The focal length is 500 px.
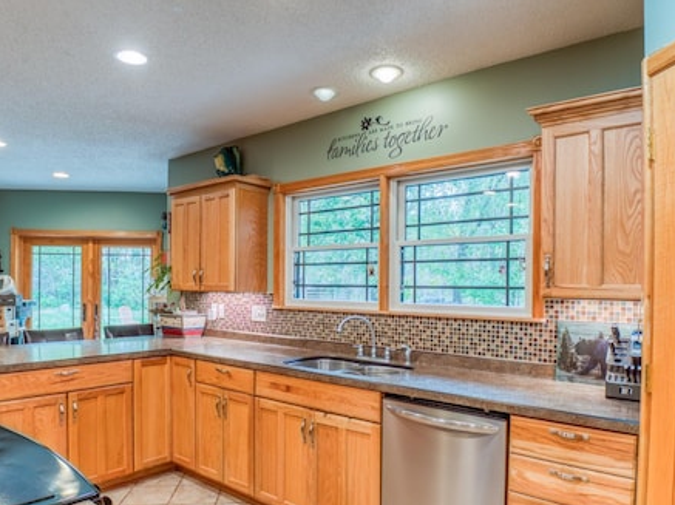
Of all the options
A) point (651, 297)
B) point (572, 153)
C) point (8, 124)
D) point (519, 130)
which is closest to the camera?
point (651, 297)

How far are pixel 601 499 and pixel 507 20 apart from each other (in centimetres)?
206

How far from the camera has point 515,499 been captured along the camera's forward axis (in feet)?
6.37

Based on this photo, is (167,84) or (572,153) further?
(167,84)

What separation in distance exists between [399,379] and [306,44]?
1.74 m

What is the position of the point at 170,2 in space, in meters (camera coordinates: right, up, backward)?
(-0.72, 1.07, -2.27)

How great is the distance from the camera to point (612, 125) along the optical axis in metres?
2.14

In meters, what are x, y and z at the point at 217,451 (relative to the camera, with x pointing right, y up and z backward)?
(-0.77, -1.28, -3.13)

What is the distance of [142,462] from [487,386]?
7.86 ft

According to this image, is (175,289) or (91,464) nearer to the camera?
(91,464)

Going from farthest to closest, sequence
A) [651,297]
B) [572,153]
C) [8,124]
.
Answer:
[8,124] → [572,153] → [651,297]

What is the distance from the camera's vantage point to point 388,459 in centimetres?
231

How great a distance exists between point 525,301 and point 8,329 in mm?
4282

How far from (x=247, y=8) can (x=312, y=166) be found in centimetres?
148

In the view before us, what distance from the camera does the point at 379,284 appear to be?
10.6 ft

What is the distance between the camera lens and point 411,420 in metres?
2.24

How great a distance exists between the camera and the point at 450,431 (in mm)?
2112

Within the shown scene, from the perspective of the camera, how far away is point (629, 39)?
2413 millimetres

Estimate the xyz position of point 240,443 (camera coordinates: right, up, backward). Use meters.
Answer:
(-0.59, -1.17, -2.99)

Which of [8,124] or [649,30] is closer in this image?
[649,30]

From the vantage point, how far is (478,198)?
297 centimetres

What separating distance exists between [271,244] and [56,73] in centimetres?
172

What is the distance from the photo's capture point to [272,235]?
154 inches
